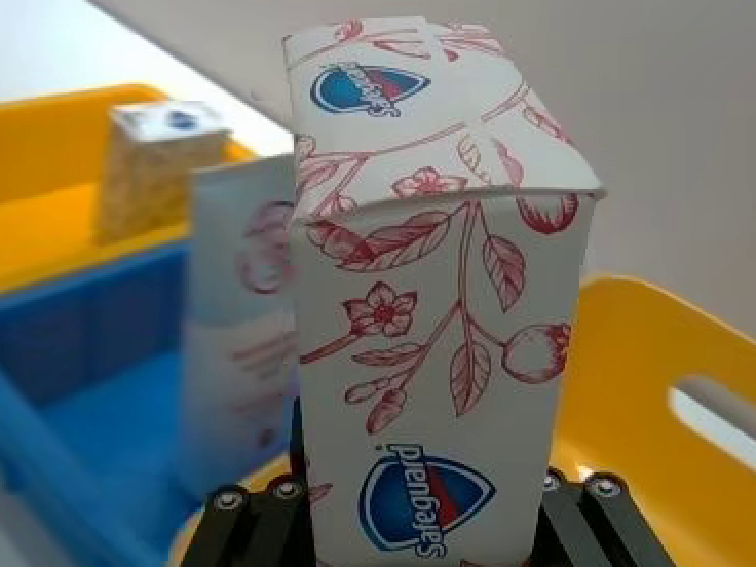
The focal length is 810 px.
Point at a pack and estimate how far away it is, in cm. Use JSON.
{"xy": [434, 354], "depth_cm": 10.4}
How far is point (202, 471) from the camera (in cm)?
34.9
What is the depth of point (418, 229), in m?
0.093
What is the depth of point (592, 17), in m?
0.471
